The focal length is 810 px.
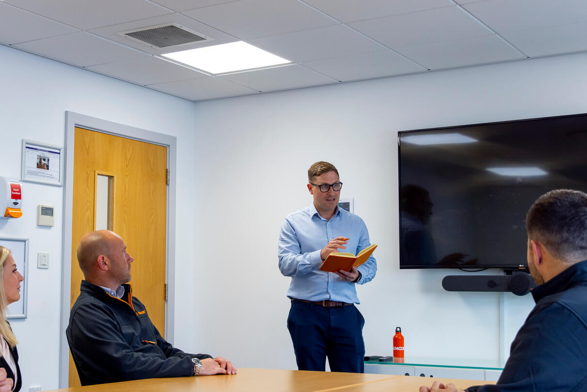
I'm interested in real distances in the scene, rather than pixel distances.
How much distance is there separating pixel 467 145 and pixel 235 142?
188cm

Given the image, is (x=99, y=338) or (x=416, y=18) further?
(x=416, y=18)

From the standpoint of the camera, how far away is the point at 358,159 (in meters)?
5.95

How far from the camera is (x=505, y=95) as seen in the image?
5.50 meters

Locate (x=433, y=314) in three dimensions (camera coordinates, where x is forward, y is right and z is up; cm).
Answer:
(559, 95, -81)

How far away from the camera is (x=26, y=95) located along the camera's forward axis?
200 inches

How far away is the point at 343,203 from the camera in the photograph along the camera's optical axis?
5914 mm

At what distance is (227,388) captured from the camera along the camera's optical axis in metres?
2.74

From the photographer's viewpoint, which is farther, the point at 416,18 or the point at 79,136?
the point at 79,136

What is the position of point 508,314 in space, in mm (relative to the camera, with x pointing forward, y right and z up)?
(5348, 1388, -766)

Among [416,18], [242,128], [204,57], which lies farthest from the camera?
[242,128]

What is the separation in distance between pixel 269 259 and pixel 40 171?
1.93 metres

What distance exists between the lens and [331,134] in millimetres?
6061

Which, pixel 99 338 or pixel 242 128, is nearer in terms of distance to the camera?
pixel 99 338

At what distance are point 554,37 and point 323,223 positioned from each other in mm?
1771

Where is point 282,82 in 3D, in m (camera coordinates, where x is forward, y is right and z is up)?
(6.01, -0.08, 0.84)

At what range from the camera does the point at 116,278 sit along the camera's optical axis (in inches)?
130

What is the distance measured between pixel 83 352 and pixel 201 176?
12.0ft

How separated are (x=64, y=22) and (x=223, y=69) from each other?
1.39m

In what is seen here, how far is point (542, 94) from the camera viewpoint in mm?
5387

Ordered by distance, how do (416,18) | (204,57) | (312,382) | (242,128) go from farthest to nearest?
(242,128), (204,57), (416,18), (312,382)

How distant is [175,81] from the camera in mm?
5907

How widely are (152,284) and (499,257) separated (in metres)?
2.56
